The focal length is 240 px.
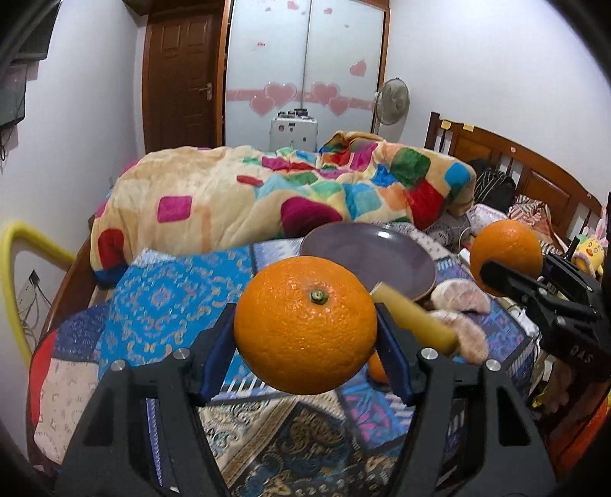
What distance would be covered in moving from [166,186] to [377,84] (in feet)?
7.324

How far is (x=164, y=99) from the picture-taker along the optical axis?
181.0cm

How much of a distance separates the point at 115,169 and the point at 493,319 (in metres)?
2.479

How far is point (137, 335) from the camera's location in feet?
0.645

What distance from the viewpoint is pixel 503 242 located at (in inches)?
4.47

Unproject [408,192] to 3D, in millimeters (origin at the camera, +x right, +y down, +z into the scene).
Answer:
(339, -179, 713)

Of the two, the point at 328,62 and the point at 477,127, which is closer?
the point at 477,127

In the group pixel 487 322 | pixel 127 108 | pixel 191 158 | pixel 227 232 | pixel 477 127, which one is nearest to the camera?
pixel 487 322

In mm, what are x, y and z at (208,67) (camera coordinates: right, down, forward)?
(-1031, -1881, 1771)

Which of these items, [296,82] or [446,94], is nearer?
[446,94]

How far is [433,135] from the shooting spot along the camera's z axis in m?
1.447

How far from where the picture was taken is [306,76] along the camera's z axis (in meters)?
1.678

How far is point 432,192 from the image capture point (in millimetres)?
653

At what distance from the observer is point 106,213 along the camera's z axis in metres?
0.467

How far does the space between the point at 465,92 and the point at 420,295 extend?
1.681 meters

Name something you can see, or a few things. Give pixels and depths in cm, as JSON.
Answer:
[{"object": "colourful quilt", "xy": [267, 191], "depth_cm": 54.7}, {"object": "yellow banana", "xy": [412, 317], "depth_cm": 19.4}, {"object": "patterned blue cloth", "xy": [172, 298], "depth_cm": 25.2}, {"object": "purple plate", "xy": [382, 256], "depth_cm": 33.9}]

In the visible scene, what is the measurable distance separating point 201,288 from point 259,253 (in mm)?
106

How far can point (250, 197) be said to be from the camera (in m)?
0.571
